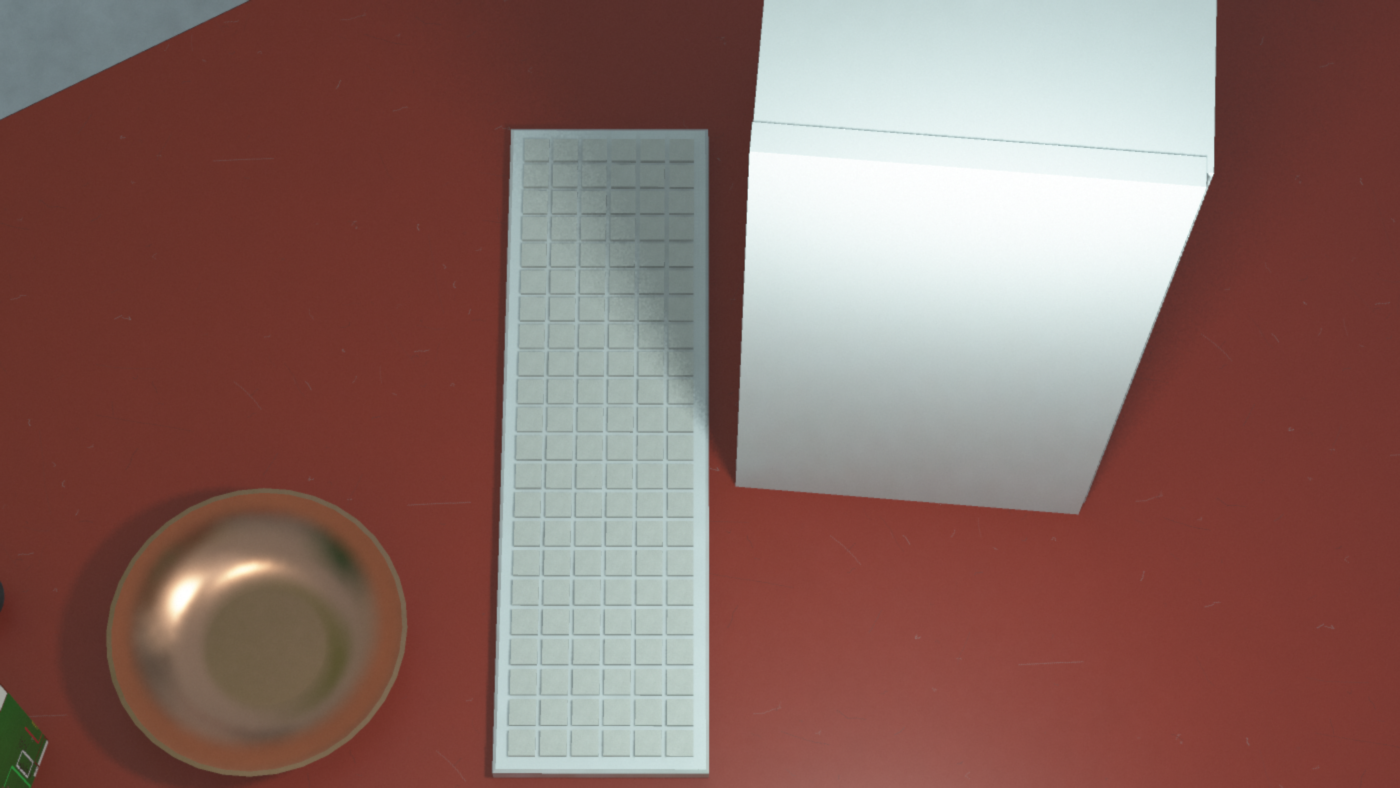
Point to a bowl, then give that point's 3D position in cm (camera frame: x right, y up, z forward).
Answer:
(256, 632), at (-27.3, -14.7, 167.8)

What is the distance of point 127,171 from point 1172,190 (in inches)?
31.08

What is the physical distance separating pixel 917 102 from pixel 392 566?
20.38 inches

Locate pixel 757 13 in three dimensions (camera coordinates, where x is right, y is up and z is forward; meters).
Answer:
(0.039, 0.258, 1.847)

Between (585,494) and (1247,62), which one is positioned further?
(1247,62)

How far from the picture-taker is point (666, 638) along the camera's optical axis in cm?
166.6

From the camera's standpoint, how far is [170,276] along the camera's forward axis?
1.772 m

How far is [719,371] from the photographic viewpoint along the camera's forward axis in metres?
1.748

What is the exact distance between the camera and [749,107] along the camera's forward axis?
5.972 feet

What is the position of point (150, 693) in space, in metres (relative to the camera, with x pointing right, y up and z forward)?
(-0.332, -0.181, 1.647)

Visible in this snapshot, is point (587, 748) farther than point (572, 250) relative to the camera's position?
No

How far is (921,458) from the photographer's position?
1646mm

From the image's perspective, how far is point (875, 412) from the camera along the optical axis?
1.584 metres

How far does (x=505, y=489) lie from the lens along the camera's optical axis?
170.3 cm

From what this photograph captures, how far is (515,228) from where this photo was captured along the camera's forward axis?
69.71 inches

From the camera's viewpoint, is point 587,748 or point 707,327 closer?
point 587,748

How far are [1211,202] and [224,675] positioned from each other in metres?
0.706

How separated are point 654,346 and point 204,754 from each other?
0.378 meters
